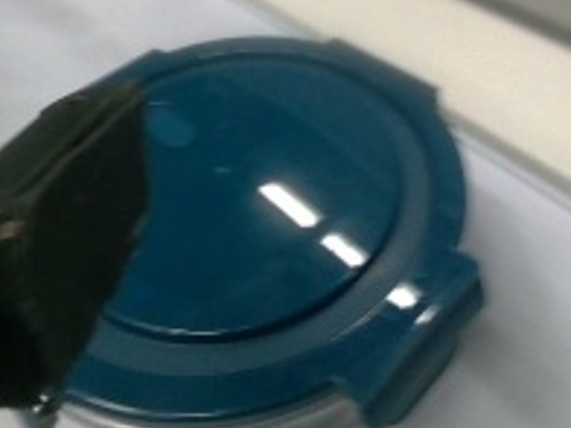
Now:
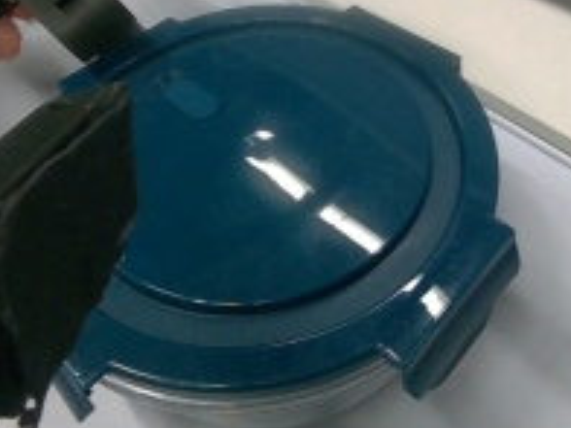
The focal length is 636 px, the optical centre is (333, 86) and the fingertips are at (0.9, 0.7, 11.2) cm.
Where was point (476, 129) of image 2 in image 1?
[445, 157]
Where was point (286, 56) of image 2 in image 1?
[264, 87]
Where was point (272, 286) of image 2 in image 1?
[240, 315]
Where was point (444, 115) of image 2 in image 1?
[415, 143]
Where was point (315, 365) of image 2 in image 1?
[277, 395]
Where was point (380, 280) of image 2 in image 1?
[342, 310]
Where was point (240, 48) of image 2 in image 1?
[220, 78]
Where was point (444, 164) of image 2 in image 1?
[413, 194]
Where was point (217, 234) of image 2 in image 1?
[187, 262]
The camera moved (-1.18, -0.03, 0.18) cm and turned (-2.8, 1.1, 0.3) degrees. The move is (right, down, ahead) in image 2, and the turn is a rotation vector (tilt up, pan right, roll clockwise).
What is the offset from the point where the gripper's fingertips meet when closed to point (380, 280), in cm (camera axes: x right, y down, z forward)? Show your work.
Match in image 1: (342, 310)
Lens distortion: small
Corrected for the turn = (342, 310) rotated by (2.8, -1.1, -0.3) degrees = (331, 276)
Shift in x = 331 - 380 = -49 px
Pixels from centre = 331 - 333 = -2 px
Depth = (focal length * move right - pixels from centre * move ahead) / shift = (636 * (-1.18) - (-2) * 0.18) / (-49) = (-750.48 - (-0.36)) / (-49) = -750.12 / (-49) = 15.3 cm
Right of the camera = (x - centre x) * depth / focal length = (380 - 333) * 15.3 / 636 = 1.1 cm
Down from the camera = (y - centre y) * depth / focal length = (280 - 86) * 15.3 / 636 = 4.7 cm
From the fingertips = (right, down, depth) - fingertips = (1.1, 4.7, 15.3) - (0.9, 0.7, 11.2) = (0.2, 4.0, 4.1) cm
Is that point where the fingertips would close? no
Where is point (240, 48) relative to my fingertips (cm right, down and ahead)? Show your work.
Match in image 1: (220, 78)
Lens distortion: small
Corrected for the turn = (220, 78) rotated by (2.8, -1.1, -0.3) degrees = (207, 47)
Shift in x = 207 - 240 = -33 px
Pixels from centre = 207 - 333 = -126 px
Depth = (focal length * move right - pixels from centre * move ahead) / shift = (636 * (-1.18) - (-126) * 0.18) / (-33) = (-750.48 - (-22.68)) / (-33) = -727.8 / (-33) = 22.1 cm
Right of the camera = (x - centre x) * depth / focal length = (240 - 333) * 22.1 / 636 = -3.2 cm
Down from the camera = (y - centre y) * depth / focal length = (48 - 86) * 22.1 / 636 = -1.3 cm
From the fingertips = (right, down, depth) - fingertips = (-3.2, -1.3, 22.1) - (0.9, 0.7, 11.2) = (-4.1, -2.0, 10.9) cm
Is that point where the fingertips would close? no
